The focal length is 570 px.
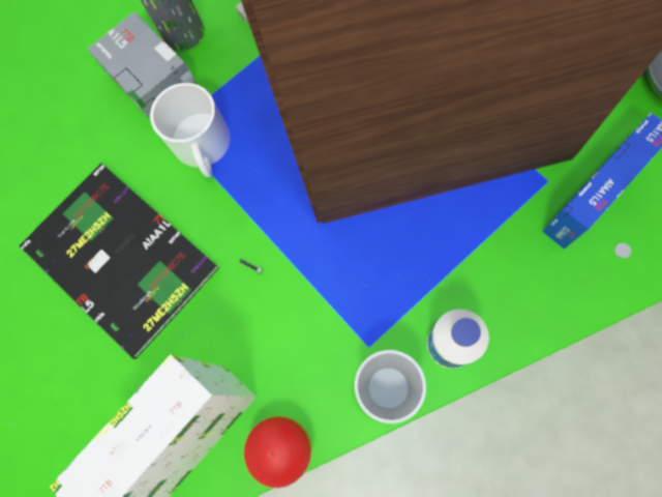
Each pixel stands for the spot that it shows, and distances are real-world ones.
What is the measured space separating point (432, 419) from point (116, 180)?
984 millimetres

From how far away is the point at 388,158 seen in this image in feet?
2.047

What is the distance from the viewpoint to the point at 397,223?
77.5 centimetres

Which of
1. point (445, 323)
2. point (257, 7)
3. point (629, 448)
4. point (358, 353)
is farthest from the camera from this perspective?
point (629, 448)

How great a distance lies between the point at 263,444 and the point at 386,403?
0.538 ft

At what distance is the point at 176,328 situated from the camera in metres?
0.762

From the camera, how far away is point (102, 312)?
2.502ft

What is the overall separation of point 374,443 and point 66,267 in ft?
3.011

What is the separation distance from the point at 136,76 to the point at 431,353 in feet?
1.821

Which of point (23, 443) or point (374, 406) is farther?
point (23, 443)

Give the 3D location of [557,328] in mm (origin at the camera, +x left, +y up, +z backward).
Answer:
(-289, -102, -722)

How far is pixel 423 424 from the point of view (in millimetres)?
1421

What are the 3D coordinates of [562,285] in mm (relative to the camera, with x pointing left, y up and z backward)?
(-301, -48, -736)

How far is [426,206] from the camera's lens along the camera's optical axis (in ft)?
2.551

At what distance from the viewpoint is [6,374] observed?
76.5 cm

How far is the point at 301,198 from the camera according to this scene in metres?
0.795

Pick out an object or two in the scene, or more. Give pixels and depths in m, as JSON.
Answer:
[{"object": "cup", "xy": [390, 386], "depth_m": 0.716}, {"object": "box", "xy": [158, 433], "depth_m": 0.528}, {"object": "mug", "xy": [187, 120], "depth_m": 0.837}]

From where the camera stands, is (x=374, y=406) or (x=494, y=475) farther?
(x=494, y=475)
